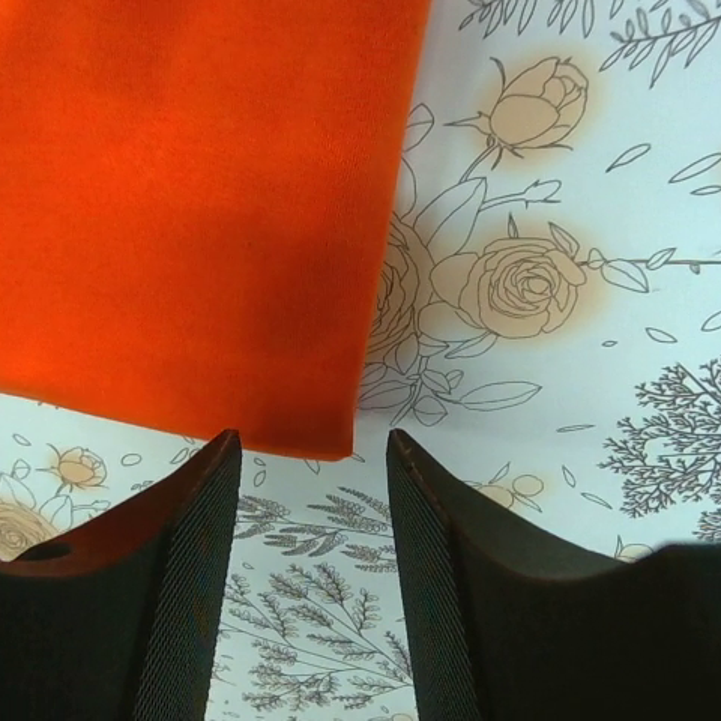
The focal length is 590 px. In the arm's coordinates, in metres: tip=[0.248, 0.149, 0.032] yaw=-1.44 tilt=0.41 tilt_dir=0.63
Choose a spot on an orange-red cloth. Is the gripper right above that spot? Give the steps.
Orange-red cloth: at (114, 206)
Where the gripper would land: (316, 430)
Offset right in the image ≈ -0.048 m
Offset up in the image ≈ 0.055 m
Image right, in the arm's axes = (cos(yaw), sin(yaw)) = (cos(-1.44), sin(-1.44)) = (0.130, -0.991)
Image up, in the arm's axes = (-sin(yaw), cos(yaw)) = (0.991, 0.130)
Move = offset right · image right + offset up · image up = -0.048 · (0.130, -0.991) + 0.055 · (0.991, 0.130) = (0.048, 0.055) m
Goal = tip + move = (0.248, 0.149) + (0.048, 0.055) = (0.296, 0.204) m
Distance to move = √(0.048² + 0.055²) = 0.073 m
Lined up (within 0.02 m)? 0.073 ≥ 0.02, so no
